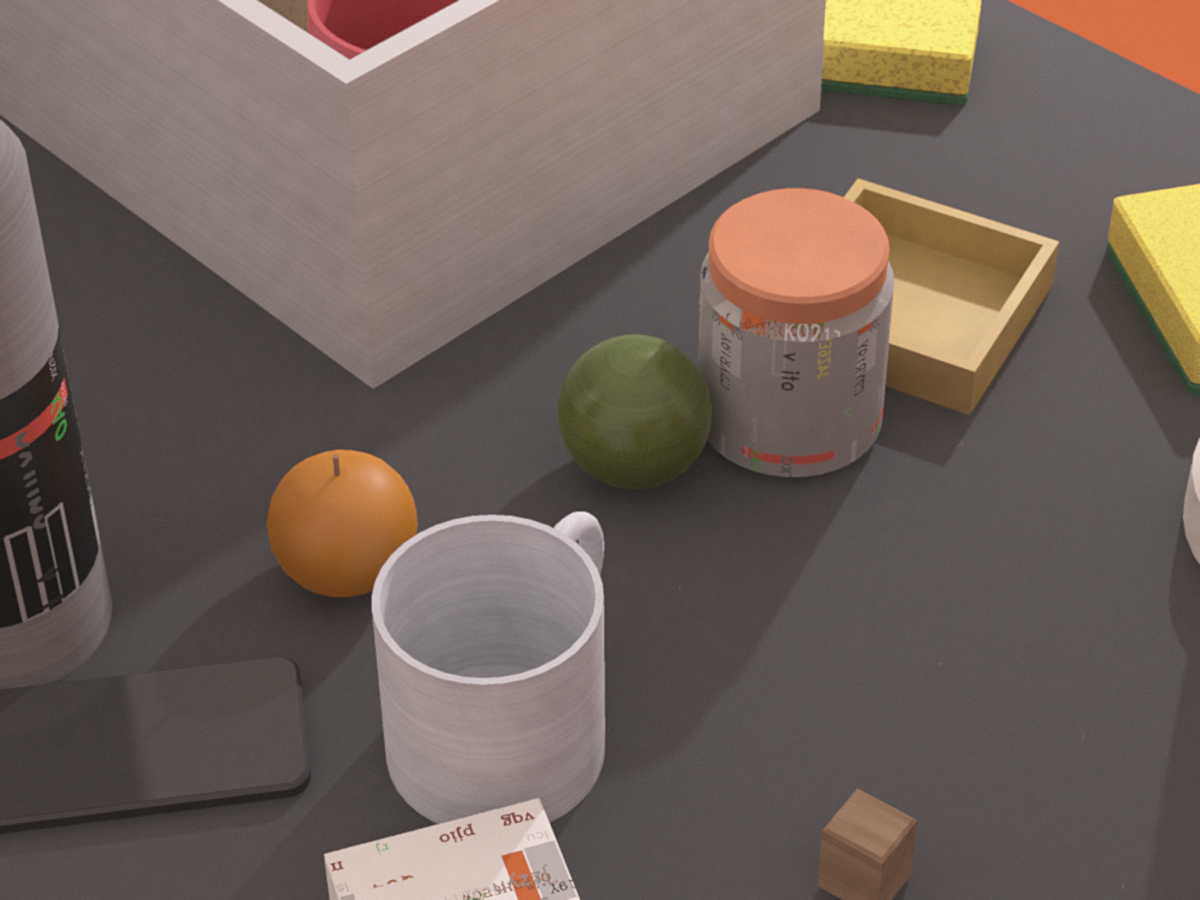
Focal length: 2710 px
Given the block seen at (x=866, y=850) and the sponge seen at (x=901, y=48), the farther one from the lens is the sponge.
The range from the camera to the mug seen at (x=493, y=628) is 108.7 centimetres.
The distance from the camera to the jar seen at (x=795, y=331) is 112.4 centimetres.
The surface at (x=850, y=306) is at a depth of 112.3 centimetres.
